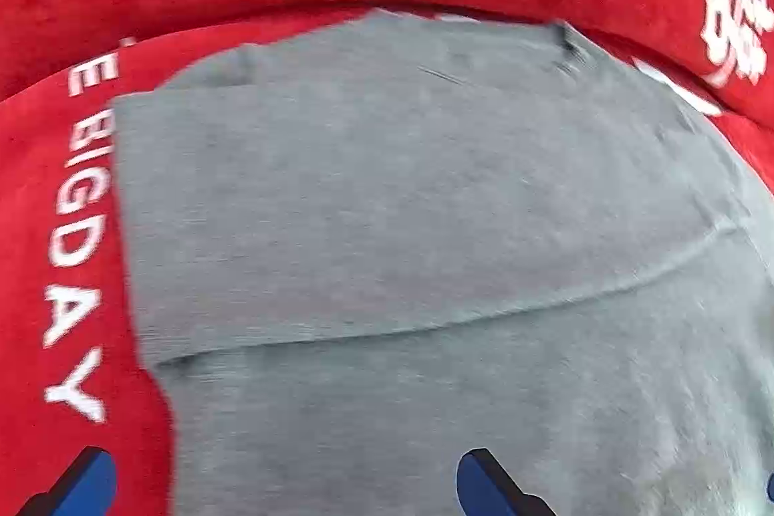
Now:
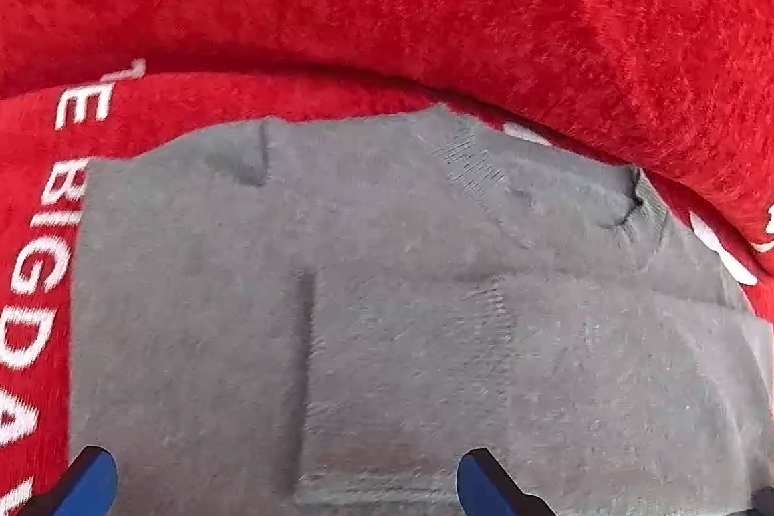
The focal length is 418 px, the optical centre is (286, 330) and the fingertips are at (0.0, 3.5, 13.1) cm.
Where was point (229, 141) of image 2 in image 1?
[221, 64]
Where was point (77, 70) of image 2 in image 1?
[79, 55]
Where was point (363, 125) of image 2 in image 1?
[319, 34]
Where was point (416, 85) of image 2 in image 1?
[357, 3]
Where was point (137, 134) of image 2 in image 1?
[144, 81]
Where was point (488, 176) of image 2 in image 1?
[428, 49]
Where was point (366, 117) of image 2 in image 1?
[321, 29]
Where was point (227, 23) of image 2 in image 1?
out of view
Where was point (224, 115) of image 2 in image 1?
[212, 50]
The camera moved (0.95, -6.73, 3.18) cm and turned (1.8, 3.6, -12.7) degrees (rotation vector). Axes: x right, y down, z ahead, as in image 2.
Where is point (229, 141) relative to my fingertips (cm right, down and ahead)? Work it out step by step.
Same point in image 1: (221, 64)
Lens distortion: too large to triangulate
Depth by eye: about 17.7 cm
Right of the camera: about -2.6 cm
Down from the camera: about -8.7 cm
Offset = (right, down, depth) - fingertips = (-2.6, -8.7, 17.7) - (0.0, 3.5, 13.1) = (-2.6, -12.2, 4.6) cm
Is that point where the fingertips would close? no
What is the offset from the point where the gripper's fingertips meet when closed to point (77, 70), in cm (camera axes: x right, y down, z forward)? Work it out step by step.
Same point in image 1: (79, 55)
Lens distortion: too large to triangulate
Depth by eye: about 20.4 cm
Right of the camera: about -13.3 cm
Down from the camera: about -16.6 cm
Offset = (right, down, depth) - fingertips = (-13.3, -16.6, 20.4) - (0.0, 3.5, 13.1) = (-13.3, -20.1, 7.3) cm
Is that point where the fingertips would close? no
